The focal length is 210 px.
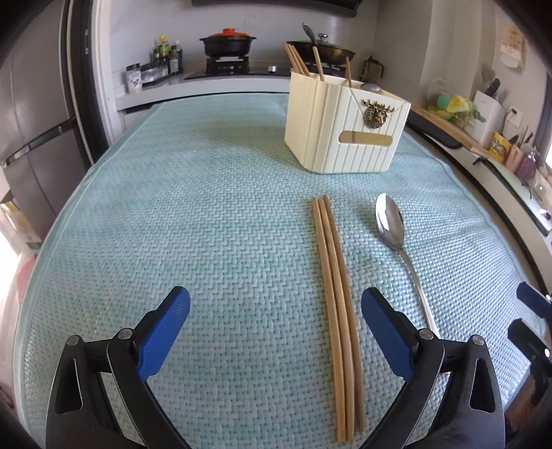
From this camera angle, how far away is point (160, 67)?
0.620m

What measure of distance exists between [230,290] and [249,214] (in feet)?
0.281

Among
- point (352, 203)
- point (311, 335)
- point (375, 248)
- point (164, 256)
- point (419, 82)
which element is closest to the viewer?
point (311, 335)

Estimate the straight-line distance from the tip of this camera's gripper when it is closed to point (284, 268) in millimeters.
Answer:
46

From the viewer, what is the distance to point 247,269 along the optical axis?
173 mm

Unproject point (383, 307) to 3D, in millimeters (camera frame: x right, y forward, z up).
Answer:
(52, 87, -37)

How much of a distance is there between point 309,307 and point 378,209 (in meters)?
0.133

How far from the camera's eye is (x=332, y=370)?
0.391 feet

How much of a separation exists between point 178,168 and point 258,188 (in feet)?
0.409

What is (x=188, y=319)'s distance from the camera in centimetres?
13.8

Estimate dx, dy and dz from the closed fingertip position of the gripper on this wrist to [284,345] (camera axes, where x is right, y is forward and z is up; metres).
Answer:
(0.007, 0.001, -0.046)

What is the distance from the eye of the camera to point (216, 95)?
562 mm

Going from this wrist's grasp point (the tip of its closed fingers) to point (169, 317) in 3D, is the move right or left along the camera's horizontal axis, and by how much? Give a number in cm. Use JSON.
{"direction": "left", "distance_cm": 4.9}

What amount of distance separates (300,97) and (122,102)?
0.670 m

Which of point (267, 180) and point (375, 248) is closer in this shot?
point (375, 248)

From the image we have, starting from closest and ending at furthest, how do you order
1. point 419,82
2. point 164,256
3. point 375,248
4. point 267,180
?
1. point 164,256
2. point 375,248
3. point 267,180
4. point 419,82

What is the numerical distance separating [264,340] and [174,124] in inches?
17.83

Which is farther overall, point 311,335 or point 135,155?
point 135,155

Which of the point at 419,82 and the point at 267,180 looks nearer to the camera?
the point at 267,180

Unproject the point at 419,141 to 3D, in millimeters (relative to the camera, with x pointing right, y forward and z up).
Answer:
(427, 482, 257)

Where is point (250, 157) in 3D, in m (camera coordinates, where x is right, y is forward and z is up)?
(-0.034, 0.296, 0.103)

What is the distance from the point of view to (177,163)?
0.278m

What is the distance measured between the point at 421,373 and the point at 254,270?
0.471 feet

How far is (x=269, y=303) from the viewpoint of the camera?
0.502 feet

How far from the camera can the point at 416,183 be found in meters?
0.299

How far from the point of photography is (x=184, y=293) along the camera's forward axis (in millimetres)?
104

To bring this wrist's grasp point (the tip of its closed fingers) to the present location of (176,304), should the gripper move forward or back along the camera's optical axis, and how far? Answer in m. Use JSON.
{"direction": "back", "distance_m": 0.037}
